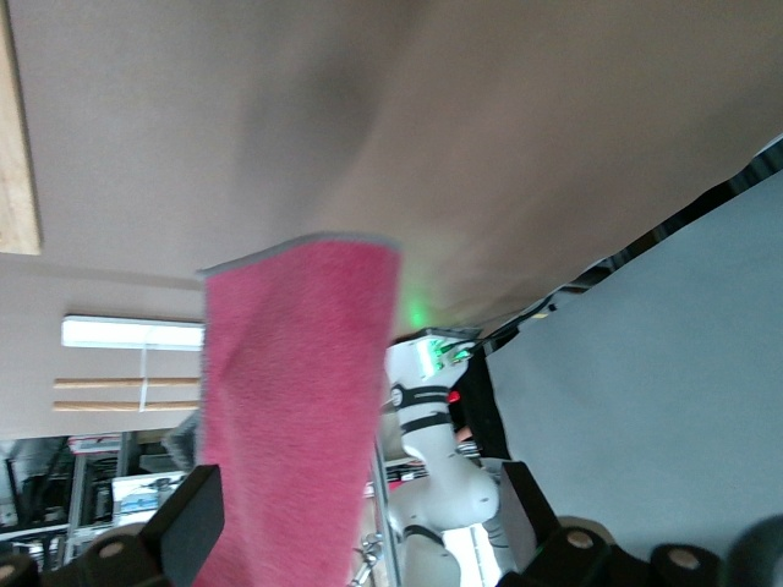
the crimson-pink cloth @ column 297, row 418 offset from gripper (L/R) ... left: 4.6 cm
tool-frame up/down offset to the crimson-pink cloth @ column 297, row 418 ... down: 2.8 cm
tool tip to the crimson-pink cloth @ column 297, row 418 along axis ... 11.7 cm
